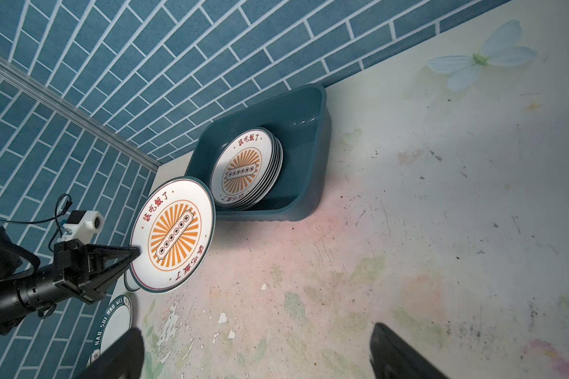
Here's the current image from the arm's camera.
(1) What is the lateral distance, with direction, from the gripper tips to the outer plate at column 175, row 223 (cm)? Answer in a sentence.
Solution: To line the gripper up with the outer plate at column 175, row 223, it needs to move 12.4 centimetres to the left.
(2) What is the projected distance from the fingertips to the outer plate at column 175, row 223 along the approach direction (cm)? Answer in a sentence.
Solution: Looking down the gripper's axis, the fingertips are behind the outer plate at column 175, row 223 by 26.9 centimetres.
